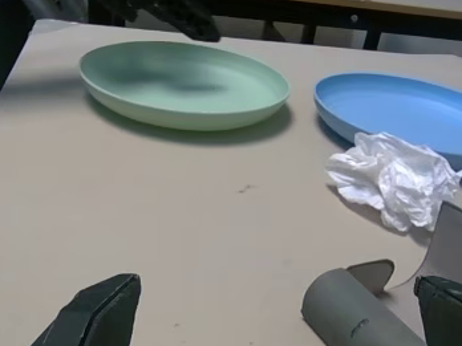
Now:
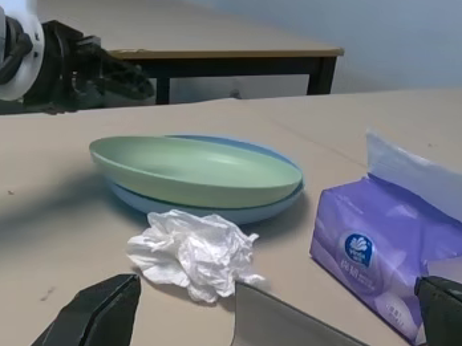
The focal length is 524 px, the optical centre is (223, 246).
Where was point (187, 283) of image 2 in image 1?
[382, 206]
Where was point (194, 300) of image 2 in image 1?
[385, 225]
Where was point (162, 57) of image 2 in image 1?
[380, 9]
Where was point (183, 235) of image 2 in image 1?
[388, 159]
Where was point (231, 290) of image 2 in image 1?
[427, 221]
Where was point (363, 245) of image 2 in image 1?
out of view
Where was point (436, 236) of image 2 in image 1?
out of view
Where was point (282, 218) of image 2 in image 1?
out of view
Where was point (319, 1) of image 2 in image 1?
out of view
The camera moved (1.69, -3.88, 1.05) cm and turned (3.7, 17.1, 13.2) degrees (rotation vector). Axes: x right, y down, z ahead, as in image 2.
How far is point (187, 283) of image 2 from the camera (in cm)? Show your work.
Same point in image 1: (382, 206)
Lens distortion: small
Corrected for the turn = (382, 206) rotated by (-3.7, -17.1, -13.2) degrees = (213, 225)
Shift in y = 225 − 283 = -58 px
Pixels from centre = 225 − 246 = -21 px
Depth = (focal length × move down − pixels from centre × move ahead) ÷ shift = (524 × (-3.88) − (-21) × 1.05) ÷ (-58) = (-2033.12 − (-22.05)) ÷ (-58) = -2011.07 ÷ (-58) = 34.7 cm
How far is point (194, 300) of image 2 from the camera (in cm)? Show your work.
Same point in image 1: (385, 225)
Lens distortion: small
Corrected for the turn = (385, 225) rotated by (-3.7, -17.1, -13.2) degrees = (220, 242)
Shift in y = 242 − 300 = -58 px
Pixels from centre = 242 − 246 = -4 px
Depth = (focal length × move down − pixels from centre × move ahead) ÷ shift = (524 × (-3.88) − (-4) × 1.05) ÷ (-58) = (-2033.12 − (-4.2)) ÷ (-58) = -2028.92 ÷ (-58) = 35.0 cm
